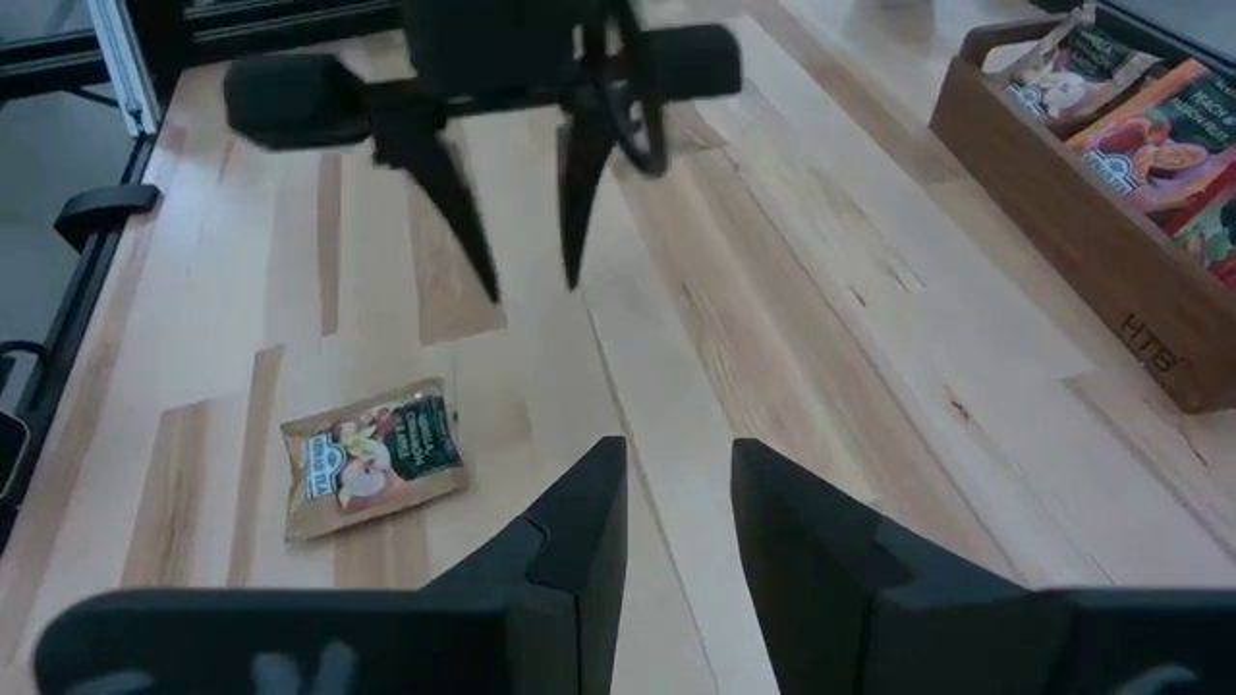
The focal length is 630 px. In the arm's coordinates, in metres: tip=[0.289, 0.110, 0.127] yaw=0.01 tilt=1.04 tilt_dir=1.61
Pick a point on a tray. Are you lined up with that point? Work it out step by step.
Tray: pixel (1082, 213)
Spot straight below the gripper: (670, 661)
Error right in the image ≈ 0.216 m
Error up in the image ≈ 0.198 m
Image right, in the arm's axes = (cos(yaw), sin(yaw)) = (cos(0.01), sin(0.01)) = (1.000, 0.010)
Image up, in the arm's axes = (-sin(yaw), cos(yaw)) = (-0.010, 1.000)
Move = error right · image right + error up · image up = 0.216 · (1.000, 0.010) + 0.198 · (-0.010, 1.000) = (0.214, 0.200) m
Goal = tip + move = (0.289, 0.110) + (0.214, 0.200) = (0.503, 0.310) m
Distance to move = √(0.214² + 0.200²) = 0.293 m
Lined up (within 0.02 m)? 0.293 ≥ 0.02, so no
